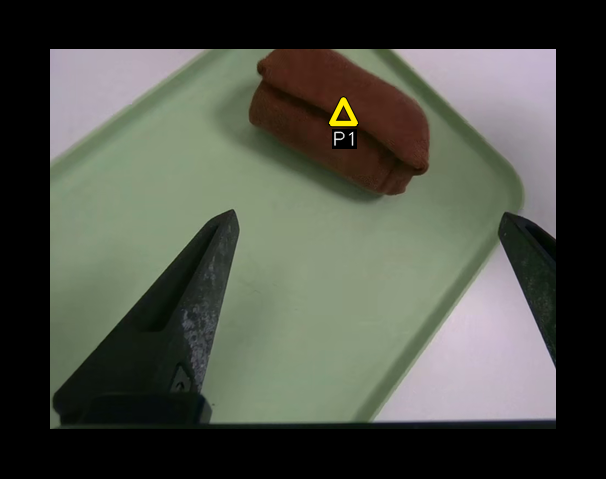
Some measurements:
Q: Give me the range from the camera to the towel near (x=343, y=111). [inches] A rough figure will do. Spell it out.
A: eight inches
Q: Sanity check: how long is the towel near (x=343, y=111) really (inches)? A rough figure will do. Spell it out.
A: five inches
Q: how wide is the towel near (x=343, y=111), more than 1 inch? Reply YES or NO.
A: YES
